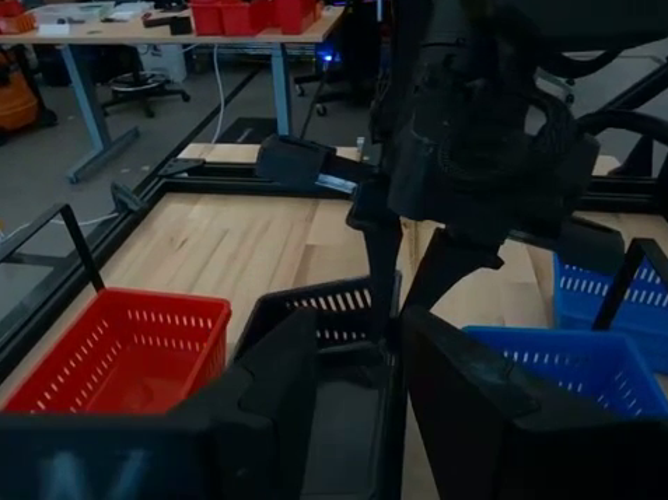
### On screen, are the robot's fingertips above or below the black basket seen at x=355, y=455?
above

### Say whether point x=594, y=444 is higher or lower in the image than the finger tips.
lower

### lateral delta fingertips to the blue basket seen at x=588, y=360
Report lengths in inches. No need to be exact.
right 7 in

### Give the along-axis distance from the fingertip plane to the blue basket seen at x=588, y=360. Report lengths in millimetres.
176 mm

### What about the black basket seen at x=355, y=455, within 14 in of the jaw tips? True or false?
true

